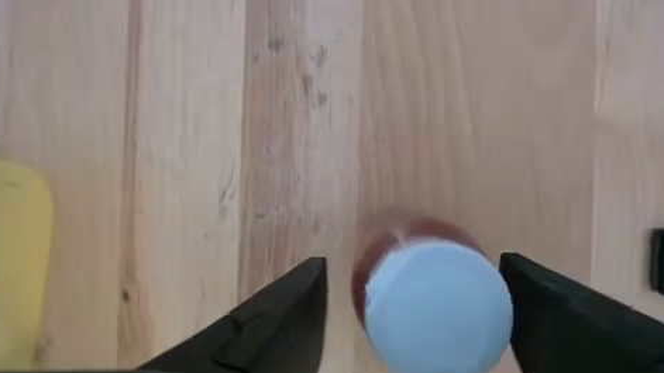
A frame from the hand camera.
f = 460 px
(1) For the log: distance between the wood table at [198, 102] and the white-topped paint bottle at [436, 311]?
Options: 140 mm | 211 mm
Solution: 140 mm
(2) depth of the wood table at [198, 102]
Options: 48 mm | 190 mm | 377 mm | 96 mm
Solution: 190 mm
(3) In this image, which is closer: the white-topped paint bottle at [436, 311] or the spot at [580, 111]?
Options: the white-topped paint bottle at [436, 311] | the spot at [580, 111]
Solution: the white-topped paint bottle at [436, 311]
